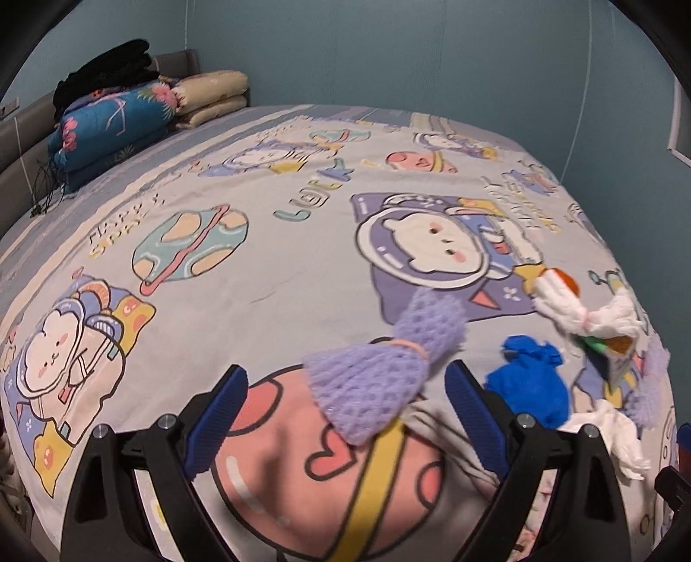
The estimated depth of point (x=435, y=312) from the camera is 183 mm.
The estimated depth of point (x=325, y=447) from the camera is 150 mm.
The estimated depth of point (x=477, y=349) from the camera is 205 mm.
The estimated depth of point (x=327, y=394) from the camera is 150 mm.
The estimated depth of point (x=166, y=221) from the camera is 340 mm.
The estimated depth of point (x=199, y=356) from the camera is 191 mm.
The vector from point (x=166, y=221) to point (x=435, y=312) has a length of 402 mm.
